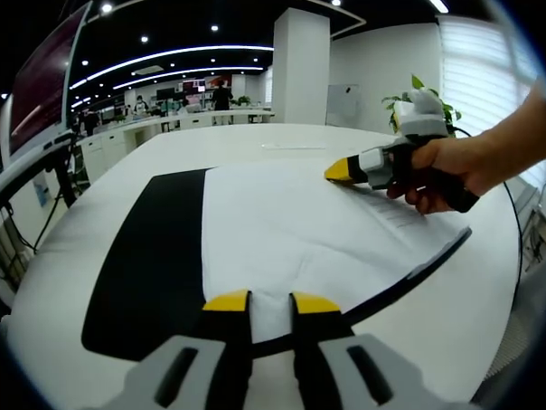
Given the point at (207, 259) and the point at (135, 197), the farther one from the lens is the point at (135, 197).
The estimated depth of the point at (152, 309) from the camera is 10.1 centimeters.
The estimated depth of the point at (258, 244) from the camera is 16.4 centimeters.
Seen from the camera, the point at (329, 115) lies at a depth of 351.2 centimeters.
